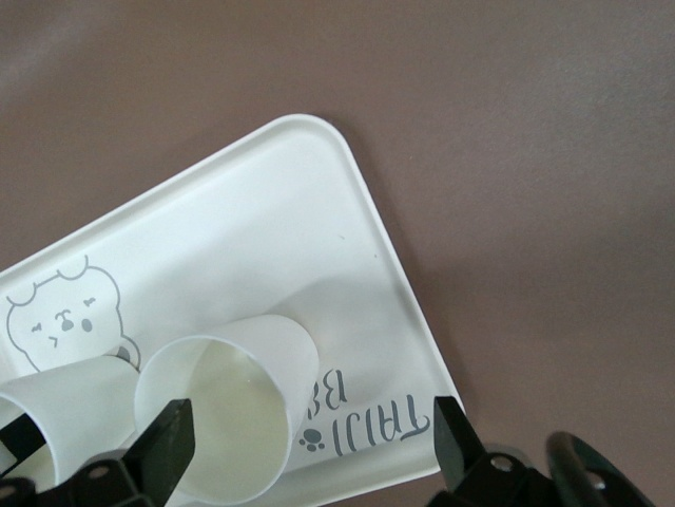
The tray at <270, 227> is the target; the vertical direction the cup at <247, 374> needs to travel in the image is up.
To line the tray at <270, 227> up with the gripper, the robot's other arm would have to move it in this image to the right.
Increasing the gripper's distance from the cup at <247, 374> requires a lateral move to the right.
